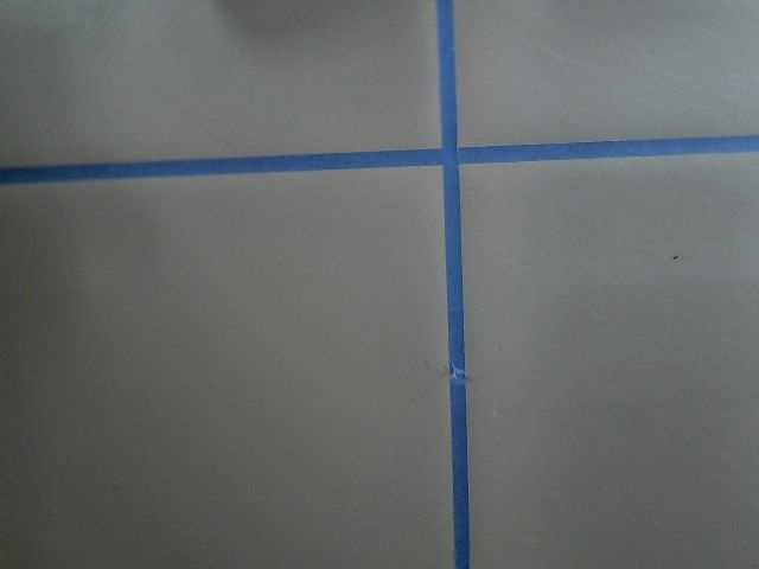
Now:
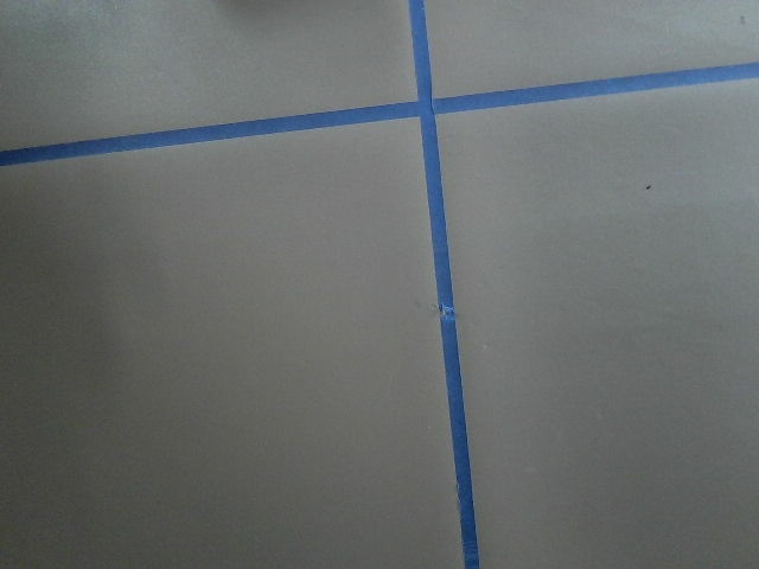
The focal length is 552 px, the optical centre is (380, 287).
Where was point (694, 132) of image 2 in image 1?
[726, 202]
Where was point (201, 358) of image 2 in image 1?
[189, 410]
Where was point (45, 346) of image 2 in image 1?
[16, 389]
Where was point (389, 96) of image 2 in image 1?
[410, 141]
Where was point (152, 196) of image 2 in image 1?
[142, 232]
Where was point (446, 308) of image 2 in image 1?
[457, 371]
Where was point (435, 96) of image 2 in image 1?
[461, 145]
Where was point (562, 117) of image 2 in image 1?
[593, 178]
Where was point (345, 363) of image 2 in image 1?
[346, 422]
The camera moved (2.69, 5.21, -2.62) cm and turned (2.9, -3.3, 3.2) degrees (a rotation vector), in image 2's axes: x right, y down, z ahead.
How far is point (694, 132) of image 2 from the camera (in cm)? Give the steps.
In image 1: (726, 202)
Lens distortion: small
Corrected for the turn = (726, 202) rotated by (-2.9, 3.3, -3.2) degrees = (764, 207)
Parallax in y = 207 - 132 = 75 px
Pixels from centre = 207 - 287 = -80 px
Depth = (focal length * move down - pixels from centre * move ahead) / parallax = (552 * 5.21 - (-80) * (-2.62)) / 75 = (2875.92 - 209.6) / 75 = 2666.32 / 75 = 35.6 cm
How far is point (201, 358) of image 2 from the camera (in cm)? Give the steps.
In image 1: (189, 410)
Lens distortion: small
Corrected for the turn = (189, 410) rotated by (-2.9, 3.3, -3.2) degrees = (230, 447)
Parallax in y = 447 - 358 = 89 px
Pixels from centre = 447 - 287 = 160 px
Depth = (focal length * move down - pixels from centre * move ahead) / parallax = (552 * 5.21 - 160 * (-2.62)) / 89 = (2875.92 - (-419.2)) / 89 = 3295.12 / 89 = 37.0 cm
